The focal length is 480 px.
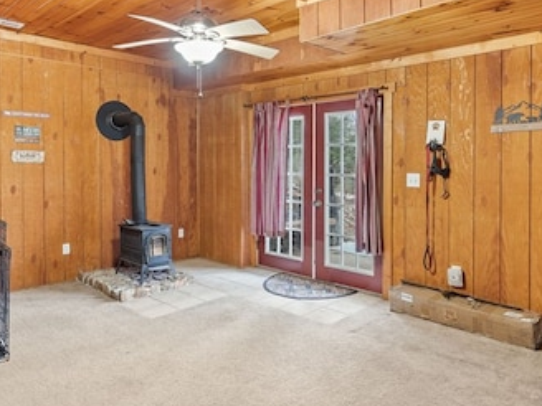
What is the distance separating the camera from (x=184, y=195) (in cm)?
640

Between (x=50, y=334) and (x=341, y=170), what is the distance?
121 inches

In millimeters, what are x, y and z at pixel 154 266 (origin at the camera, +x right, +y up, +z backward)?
(-1211, -651, -5092)

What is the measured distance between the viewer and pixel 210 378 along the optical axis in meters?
3.01

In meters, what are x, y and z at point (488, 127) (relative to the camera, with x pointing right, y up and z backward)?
(1.77, 0.62, -3.89)

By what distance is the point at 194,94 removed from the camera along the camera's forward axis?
6.34 metres

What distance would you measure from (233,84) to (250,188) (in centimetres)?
130

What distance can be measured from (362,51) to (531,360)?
2688 millimetres

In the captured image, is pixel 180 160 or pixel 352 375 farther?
pixel 180 160

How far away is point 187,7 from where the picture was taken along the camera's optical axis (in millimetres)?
3918

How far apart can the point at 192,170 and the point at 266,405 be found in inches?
165

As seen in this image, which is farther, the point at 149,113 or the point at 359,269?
the point at 149,113

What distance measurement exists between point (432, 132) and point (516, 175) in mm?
780

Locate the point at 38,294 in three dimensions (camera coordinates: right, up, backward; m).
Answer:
(-2.27, -0.88, -4.80)

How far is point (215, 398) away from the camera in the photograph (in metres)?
2.77

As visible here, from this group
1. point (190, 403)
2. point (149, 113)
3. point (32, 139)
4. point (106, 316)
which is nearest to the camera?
point (190, 403)

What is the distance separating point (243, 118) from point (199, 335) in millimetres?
3004

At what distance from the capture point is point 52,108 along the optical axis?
16.7 feet

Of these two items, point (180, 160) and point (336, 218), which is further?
point (180, 160)

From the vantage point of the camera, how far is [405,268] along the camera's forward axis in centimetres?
455

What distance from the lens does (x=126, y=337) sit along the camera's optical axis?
3702mm

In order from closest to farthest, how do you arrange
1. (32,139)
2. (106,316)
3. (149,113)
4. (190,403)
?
(190,403)
(106,316)
(32,139)
(149,113)

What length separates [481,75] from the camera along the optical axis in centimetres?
388
